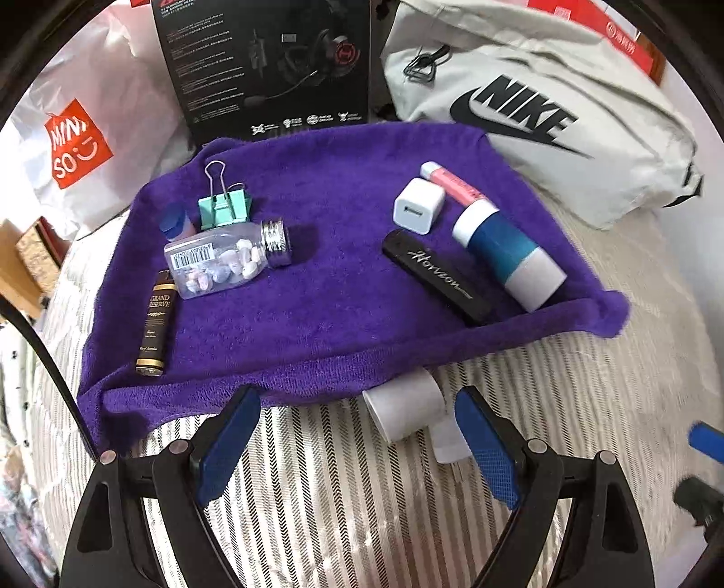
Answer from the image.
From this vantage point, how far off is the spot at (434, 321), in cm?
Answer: The camera is 15.6 cm from the spot at (434, 321).
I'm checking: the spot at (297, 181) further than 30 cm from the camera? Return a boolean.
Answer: False
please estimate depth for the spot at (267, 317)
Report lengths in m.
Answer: That's 0.159 m.
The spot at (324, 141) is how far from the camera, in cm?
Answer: 20.6 cm or so.
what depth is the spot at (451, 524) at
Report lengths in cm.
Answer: It's roughly 10.9 cm from the lens.
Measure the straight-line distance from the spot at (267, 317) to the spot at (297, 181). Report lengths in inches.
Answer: Somewhere around 5.0 in.
